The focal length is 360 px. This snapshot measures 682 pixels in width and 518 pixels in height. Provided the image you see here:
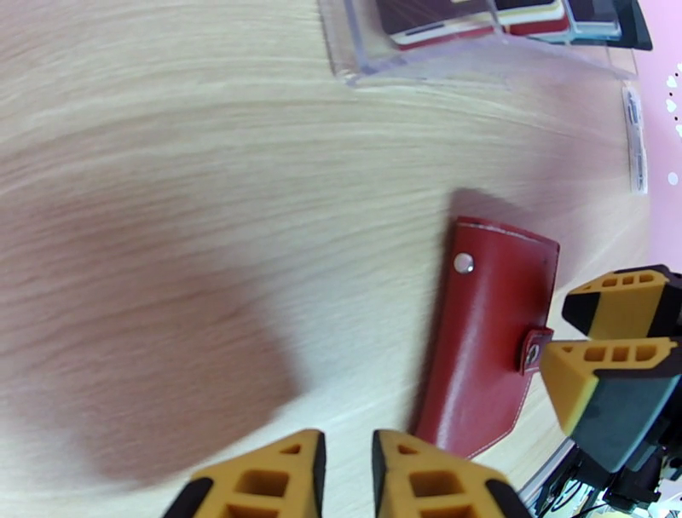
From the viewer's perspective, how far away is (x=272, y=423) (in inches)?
3.93

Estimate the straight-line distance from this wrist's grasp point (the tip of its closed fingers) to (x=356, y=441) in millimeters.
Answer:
34

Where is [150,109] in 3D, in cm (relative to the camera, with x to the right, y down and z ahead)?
(-4.6, -3.7, 6.9)

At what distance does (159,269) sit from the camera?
7.7 cm

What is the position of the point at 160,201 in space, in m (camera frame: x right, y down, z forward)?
(-0.043, -0.015, 0.075)

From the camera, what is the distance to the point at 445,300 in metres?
0.12

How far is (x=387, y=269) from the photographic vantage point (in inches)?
4.47

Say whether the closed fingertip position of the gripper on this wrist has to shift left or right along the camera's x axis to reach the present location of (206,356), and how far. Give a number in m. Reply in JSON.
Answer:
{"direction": "left", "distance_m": 0.039}

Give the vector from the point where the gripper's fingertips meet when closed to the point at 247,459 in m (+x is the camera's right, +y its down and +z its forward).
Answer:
(-0.024, -0.005, -0.021)

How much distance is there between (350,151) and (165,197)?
53mm

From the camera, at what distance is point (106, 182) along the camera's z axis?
0.218ft

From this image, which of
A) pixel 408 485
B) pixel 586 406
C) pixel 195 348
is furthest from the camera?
pixel 586 406

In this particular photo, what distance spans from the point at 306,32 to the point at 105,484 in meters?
0.15

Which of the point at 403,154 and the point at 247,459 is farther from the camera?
the point at 403,154

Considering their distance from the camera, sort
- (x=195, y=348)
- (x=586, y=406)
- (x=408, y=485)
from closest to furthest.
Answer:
(x=408, y=485), (x=195, y=348), (x=586, y=406)

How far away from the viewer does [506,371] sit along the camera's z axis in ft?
0.44

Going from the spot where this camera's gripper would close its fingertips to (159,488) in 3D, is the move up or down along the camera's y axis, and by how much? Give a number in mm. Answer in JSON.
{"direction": "down", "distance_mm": 20}

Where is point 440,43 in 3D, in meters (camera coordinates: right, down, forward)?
(0.027, -0.064, 0.084)

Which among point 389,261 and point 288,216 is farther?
point 389,261

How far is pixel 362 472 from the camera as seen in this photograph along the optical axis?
0.12 metres

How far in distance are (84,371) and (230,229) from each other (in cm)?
5.4

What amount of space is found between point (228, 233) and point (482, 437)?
133mm

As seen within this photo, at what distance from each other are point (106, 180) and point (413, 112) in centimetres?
9.4

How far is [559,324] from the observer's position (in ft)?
0.66

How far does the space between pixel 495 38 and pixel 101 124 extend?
97mm

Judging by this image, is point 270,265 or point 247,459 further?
point 270,265

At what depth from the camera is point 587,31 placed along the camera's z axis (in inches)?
2.95
